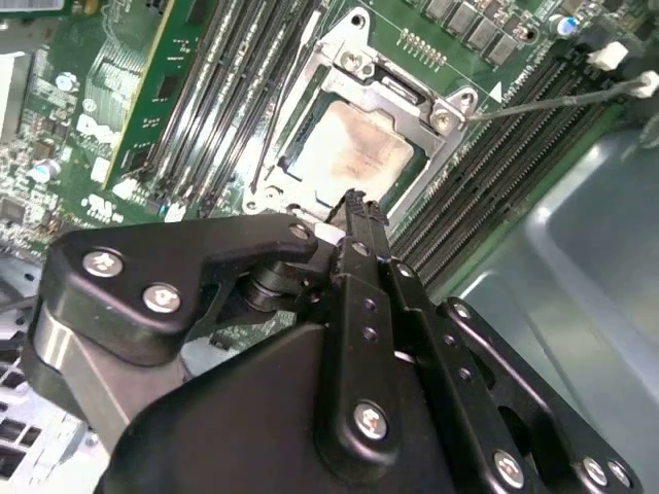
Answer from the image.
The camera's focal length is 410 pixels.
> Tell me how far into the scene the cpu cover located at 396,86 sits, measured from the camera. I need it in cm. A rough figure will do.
17
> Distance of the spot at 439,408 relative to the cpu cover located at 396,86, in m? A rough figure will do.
0.13
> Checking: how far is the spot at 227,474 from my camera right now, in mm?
52
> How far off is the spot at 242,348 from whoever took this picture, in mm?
253
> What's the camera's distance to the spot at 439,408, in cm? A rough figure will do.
8
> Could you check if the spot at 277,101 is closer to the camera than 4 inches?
nope
